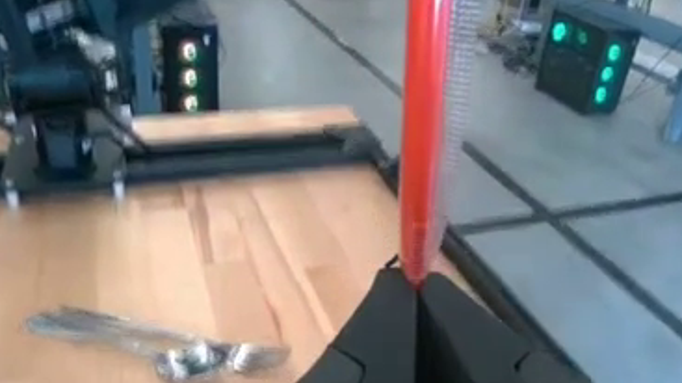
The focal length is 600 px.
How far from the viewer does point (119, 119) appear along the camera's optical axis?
749 mm

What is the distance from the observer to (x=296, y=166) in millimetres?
816

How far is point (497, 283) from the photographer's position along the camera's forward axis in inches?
23.50

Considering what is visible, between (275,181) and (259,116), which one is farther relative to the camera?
(259,116)

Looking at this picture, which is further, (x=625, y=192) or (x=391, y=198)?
(x=625, y=192)

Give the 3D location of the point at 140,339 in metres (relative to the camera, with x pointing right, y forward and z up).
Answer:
(-0.169, 0.504, -0.124)

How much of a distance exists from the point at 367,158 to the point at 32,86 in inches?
16.85

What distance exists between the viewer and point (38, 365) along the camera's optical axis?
0.472m

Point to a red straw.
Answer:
[428,80]

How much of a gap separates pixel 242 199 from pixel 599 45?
319.5cm

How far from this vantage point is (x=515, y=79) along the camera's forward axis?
4.121m

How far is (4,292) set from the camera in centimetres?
54.7

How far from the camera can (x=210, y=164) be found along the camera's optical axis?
2.556ft

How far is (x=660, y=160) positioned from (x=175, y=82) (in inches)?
100.23

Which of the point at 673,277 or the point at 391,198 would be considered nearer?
the point at 391,198

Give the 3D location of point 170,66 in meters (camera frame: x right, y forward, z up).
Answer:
(-0.804, 2.858, 0.591)

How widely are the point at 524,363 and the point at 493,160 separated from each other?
9.940 feet

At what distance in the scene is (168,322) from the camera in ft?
1.739
